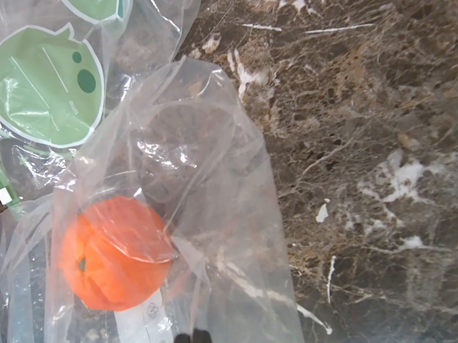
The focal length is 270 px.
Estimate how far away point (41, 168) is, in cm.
25.6
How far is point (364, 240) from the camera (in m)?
0.161
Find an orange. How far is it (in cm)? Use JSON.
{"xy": [115, 258], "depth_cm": 17.6}
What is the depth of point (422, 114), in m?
0.153
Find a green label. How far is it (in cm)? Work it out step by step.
Pixel: (41, 80)
Opposite edges: (2, 42), (94, 127)
Size in the image = √((94 - 2)² + (127 - 42)²) = 125 px
True size ≈ 10.4 cm
Depth = focal length × true size / size in the image = 270 × 10.4 / 125 = 22.5 cm
